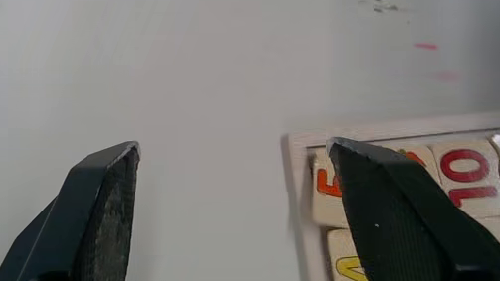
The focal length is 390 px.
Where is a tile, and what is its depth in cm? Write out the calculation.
Location: (469, 164)
Edge pixels: (463, 142), (484, 217)
Span in the image = sqrt((484 - 463)^2 + (217 - 142)^2) = 78 px
Actual span ≈ 3.3 cm
Depth = focal length * actual span / span in the image = 390 * 3.3 / 78 = 16.5 cm
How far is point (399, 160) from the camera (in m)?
0.078
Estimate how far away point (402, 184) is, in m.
0.070
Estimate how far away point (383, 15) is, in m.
0.207
